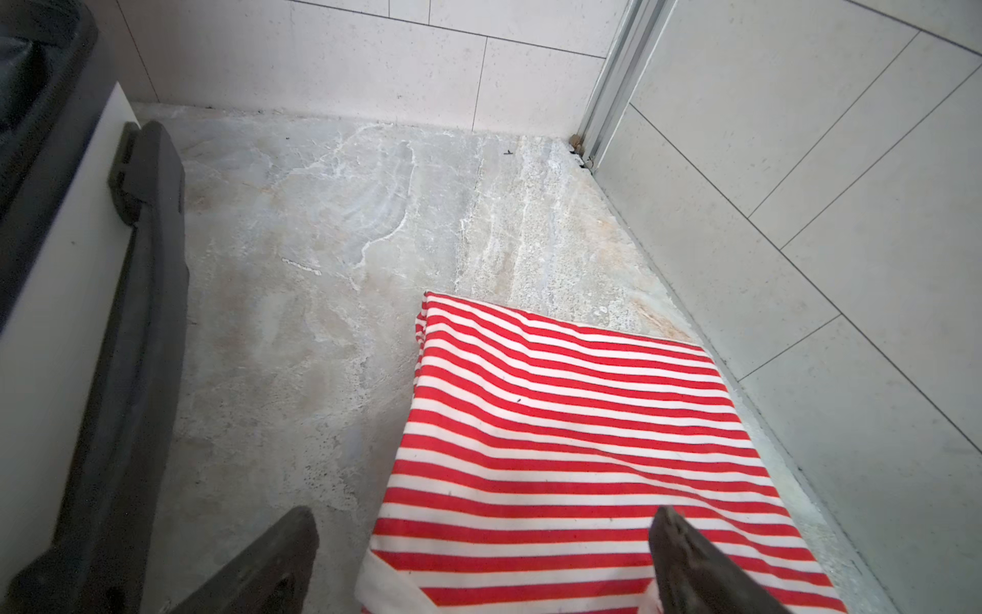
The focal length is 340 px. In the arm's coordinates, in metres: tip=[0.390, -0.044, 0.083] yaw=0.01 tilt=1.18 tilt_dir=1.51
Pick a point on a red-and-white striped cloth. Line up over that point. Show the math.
Red-and-white striped cloth: at (571, 427)
Spot straight below the gripper: (448, 558)
Offset right in the picture ≈ 0.066 m
Offset up in the picture ≈ 0.060 m
Picture right, in the arm's axes = (cos(yaw), sin(yaw)) = (cos(0.01), sin(0.01)) = (1.000, 0.010)
Picture up, in the arm's axes = (-sin(yaw), cos(yaw)) = (-0.010, 1.000)
Move = offset right × picture right + offset up × picture up = 0.066 × (1.000, 0.010) + 0.060 × (-0.010, 1.000) = (0.065, 0.061) m
New position = tip + move = (0.390, -0.044) + (0.065, 0.061) = (0.455, 0.017) m
Length of the move = √(0.065² + 0.061²) = 0.089 m
Lined up before moving (within 0.02 m)? 0.089 ≥ 0.02, so no
